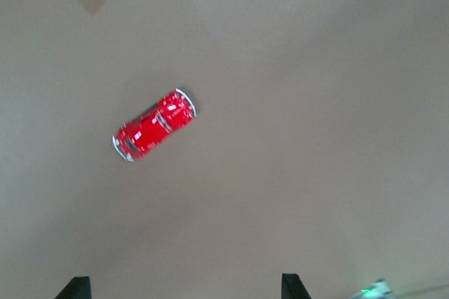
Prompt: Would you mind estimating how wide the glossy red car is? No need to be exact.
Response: Approximately 4 cm

